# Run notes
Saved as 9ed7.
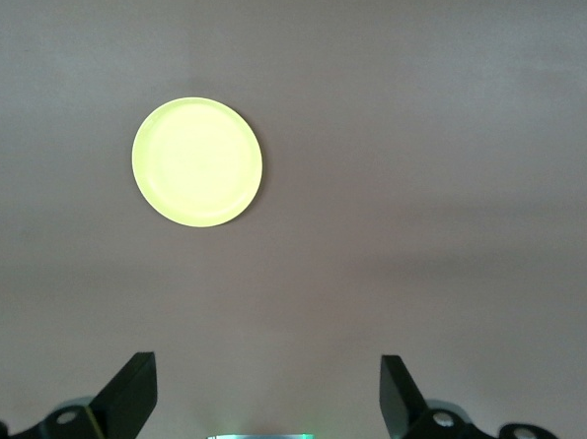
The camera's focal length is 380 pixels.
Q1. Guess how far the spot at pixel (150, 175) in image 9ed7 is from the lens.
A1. 56 centimeters

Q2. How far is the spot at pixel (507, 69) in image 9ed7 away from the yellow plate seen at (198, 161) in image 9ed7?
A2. 46 centimeters

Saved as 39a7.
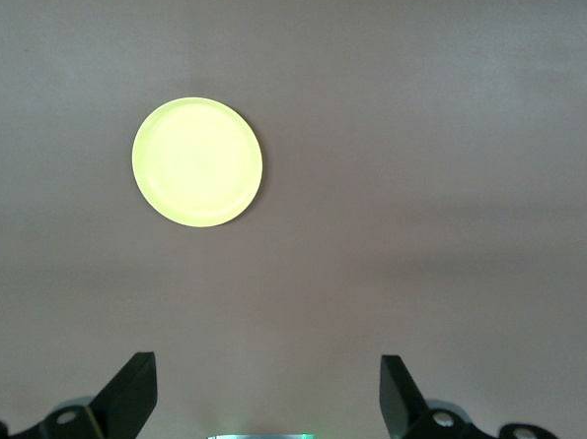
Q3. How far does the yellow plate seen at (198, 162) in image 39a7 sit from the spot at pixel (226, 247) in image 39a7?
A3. 14 centimeters

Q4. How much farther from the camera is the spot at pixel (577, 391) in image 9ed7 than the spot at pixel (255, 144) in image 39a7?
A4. 12 centimeters

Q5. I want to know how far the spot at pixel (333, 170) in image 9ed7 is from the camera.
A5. 57 centimeters

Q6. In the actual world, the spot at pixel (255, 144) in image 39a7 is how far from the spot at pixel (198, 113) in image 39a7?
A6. 9 centimeters

